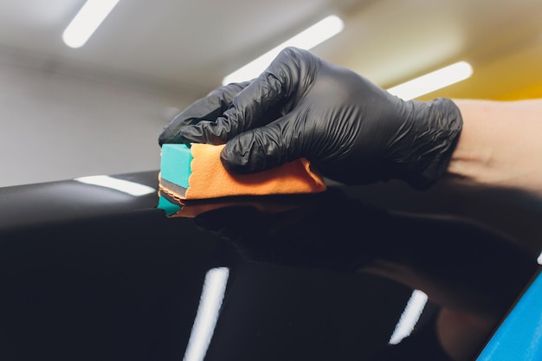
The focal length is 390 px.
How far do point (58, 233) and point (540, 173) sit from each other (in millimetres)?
707

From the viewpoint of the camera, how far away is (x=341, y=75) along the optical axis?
2.02 ft

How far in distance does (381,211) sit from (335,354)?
318 millimetres

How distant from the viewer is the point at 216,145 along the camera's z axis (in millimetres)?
564

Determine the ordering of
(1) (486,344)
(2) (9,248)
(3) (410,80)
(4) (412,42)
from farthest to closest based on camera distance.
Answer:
(3) (410,80)
(4) (412,42)
(2) (9,248)
(1) (486,344)

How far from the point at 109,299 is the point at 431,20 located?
313 cm

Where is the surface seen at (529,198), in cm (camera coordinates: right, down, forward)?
(43, 3, 65)

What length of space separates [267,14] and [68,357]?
282cm

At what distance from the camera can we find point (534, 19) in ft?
9.13

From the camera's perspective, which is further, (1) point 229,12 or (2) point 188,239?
(1) point 229,12

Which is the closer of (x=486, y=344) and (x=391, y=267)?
(x=486, y=344)

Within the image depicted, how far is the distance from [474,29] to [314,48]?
1.21 m

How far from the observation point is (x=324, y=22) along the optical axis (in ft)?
9.62

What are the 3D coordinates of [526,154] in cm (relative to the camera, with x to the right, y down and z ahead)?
(43, -4, 66)

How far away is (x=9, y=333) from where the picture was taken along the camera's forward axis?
235 mm

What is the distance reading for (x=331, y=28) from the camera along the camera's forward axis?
2996 millimetres

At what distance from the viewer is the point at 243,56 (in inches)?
132

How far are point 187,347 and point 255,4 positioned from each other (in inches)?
108

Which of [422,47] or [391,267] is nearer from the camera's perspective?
[391,267]

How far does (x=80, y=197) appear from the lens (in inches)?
19.7

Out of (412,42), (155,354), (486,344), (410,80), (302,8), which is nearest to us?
(155,354)

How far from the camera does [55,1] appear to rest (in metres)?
2.36

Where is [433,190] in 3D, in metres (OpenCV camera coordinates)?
(0.28, 0.02, 0.69)
